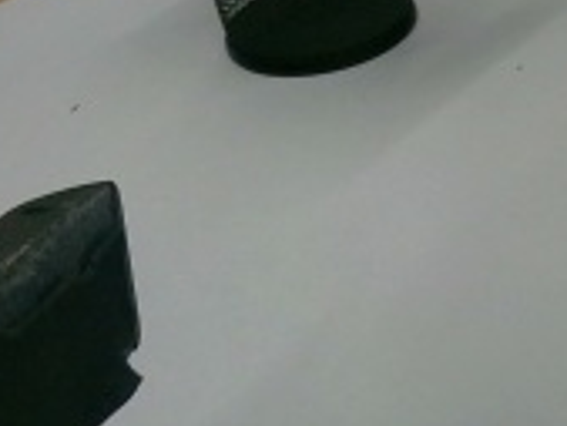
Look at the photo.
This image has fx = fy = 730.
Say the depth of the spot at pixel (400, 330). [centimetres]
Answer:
18.0
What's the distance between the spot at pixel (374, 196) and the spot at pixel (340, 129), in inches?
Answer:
1.7
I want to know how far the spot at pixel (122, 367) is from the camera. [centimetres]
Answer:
9.3
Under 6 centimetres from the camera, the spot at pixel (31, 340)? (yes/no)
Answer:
No
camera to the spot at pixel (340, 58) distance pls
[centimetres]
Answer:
29.0
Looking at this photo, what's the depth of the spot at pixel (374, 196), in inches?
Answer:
8.8
